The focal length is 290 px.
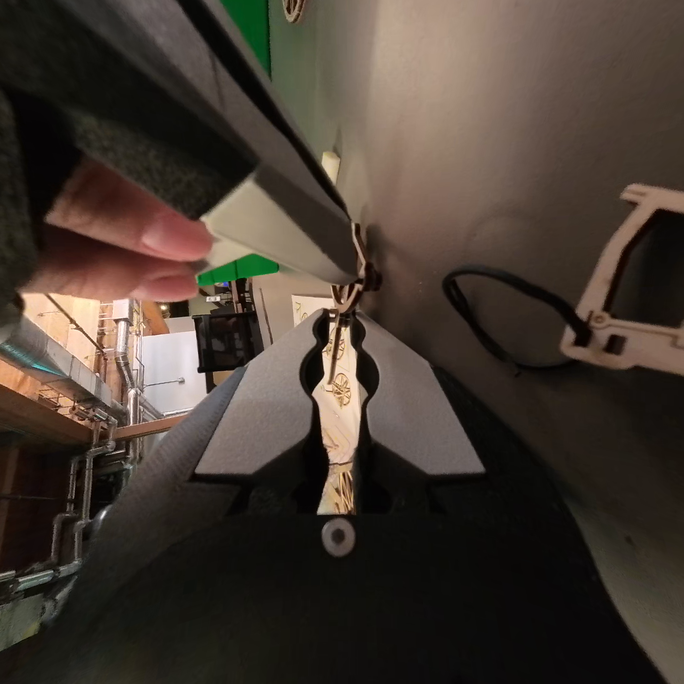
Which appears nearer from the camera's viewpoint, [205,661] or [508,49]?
[205,661]

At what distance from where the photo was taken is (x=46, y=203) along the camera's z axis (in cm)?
4.2

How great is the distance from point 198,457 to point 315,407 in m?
0.031

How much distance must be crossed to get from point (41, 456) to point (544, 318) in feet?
18.872

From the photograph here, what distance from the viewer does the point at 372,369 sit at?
0.324ft

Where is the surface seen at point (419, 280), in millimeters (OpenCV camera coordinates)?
(28, -22, 103)

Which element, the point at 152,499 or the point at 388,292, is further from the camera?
the point at 388,292

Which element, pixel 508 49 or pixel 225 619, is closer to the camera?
pixel 225 619

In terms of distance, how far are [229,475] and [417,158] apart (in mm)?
108

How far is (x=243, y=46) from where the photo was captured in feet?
0.214

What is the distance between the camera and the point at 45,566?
121.00 inches

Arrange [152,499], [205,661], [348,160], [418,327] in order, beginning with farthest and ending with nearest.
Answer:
1. [348,160]
2. [418,327]
3. [152,499]
4. [205,661]

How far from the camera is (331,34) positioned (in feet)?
0.457

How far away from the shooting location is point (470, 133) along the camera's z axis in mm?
75

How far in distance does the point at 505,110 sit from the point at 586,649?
0.323 feet

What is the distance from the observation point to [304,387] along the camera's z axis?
3.49 inches

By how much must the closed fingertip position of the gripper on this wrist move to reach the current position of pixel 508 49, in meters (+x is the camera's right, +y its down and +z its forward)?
(0.036, -0.049, -0.089)

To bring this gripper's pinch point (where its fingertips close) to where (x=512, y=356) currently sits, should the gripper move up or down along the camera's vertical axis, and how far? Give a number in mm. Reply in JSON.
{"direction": "down", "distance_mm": 19}

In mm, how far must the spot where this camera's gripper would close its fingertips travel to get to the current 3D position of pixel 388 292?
35

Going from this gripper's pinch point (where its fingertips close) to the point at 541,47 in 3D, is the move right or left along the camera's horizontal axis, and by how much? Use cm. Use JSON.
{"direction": "right", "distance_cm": 3.9}

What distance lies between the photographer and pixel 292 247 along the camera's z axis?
2.51 inches

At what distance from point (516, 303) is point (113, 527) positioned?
9.8cm

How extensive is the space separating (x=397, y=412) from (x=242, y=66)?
8.8 cm

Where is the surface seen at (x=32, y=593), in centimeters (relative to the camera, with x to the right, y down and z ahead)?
(-296.9, 241.8, 275.7)

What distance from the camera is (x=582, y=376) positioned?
5.8cm

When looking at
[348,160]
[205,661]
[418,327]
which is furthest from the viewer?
[348,160]

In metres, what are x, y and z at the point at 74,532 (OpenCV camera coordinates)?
(-3.307, 2.356, 3.545)
